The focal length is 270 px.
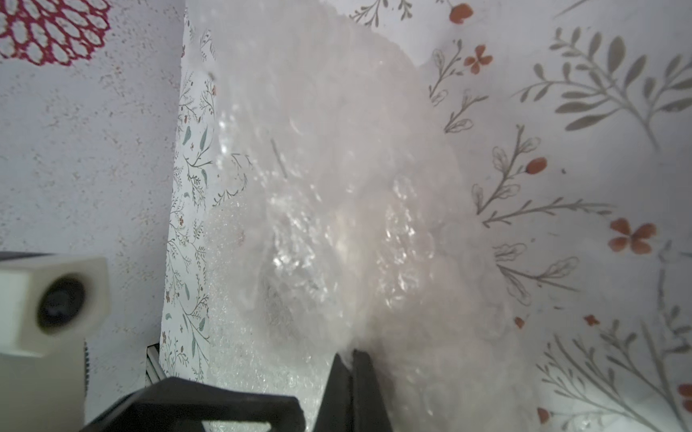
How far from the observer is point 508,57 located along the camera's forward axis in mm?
120

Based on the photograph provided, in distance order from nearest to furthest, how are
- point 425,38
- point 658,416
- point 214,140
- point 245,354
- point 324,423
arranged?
point 324,423 → point 658,416 → point 425,38 → point 245,354 → point 214,140

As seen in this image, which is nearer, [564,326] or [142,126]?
[564,326]

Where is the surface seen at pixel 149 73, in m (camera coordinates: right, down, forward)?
(-0.317, -0.215, 0.441)

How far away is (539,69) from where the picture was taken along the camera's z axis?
112mm

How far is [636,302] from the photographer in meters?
0.092

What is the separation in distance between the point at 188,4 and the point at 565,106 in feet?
1.622

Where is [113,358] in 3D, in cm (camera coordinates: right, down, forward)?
(-40.0, 23.0, 47.1)

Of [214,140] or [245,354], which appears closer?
[245,354]

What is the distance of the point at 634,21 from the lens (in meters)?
0.093

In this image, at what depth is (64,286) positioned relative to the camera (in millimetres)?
103

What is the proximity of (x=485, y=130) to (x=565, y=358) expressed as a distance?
0.096 meters

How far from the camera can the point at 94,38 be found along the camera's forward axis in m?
0.391

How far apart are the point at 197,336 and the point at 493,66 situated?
1.321ft

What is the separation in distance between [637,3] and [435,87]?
0.247ft

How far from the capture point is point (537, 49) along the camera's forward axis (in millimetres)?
113

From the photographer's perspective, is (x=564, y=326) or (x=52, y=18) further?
(x=52, y=18)

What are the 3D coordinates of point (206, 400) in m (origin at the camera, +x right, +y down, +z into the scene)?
(-0.062, 0.077, 0.121)

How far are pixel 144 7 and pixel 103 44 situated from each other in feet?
0.275

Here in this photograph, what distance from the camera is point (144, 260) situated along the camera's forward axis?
47.8 cm

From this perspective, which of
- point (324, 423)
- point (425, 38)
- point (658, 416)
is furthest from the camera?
point (425, 38)

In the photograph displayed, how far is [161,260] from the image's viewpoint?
0.497 m

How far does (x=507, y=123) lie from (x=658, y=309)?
0.271 feet
